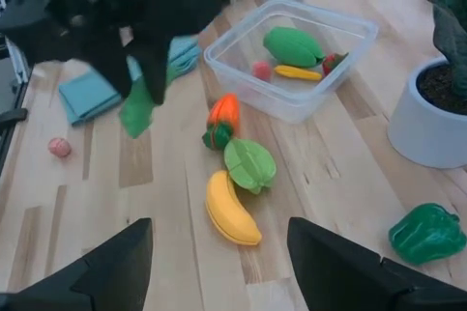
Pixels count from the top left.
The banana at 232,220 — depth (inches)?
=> about 12.5 in
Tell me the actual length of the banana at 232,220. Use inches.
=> about 3.2 in
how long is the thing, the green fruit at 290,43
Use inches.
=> about 3.4 in
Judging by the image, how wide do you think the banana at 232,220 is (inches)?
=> about 1.3 in
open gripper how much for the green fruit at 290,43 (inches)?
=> about 2.1 in
